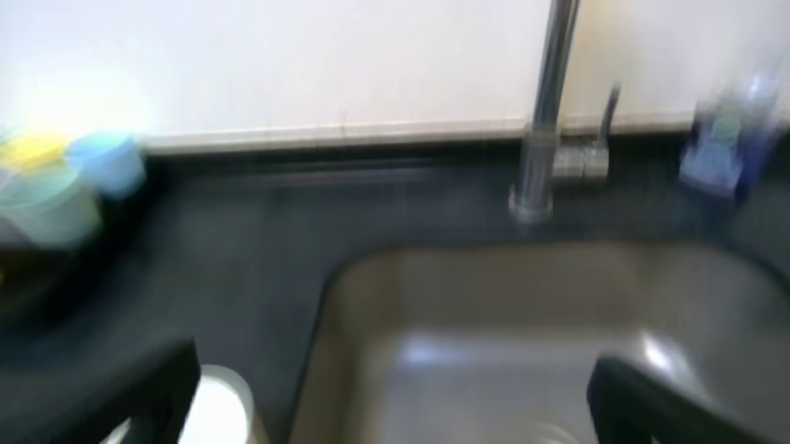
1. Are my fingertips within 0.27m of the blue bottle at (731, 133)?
Nope
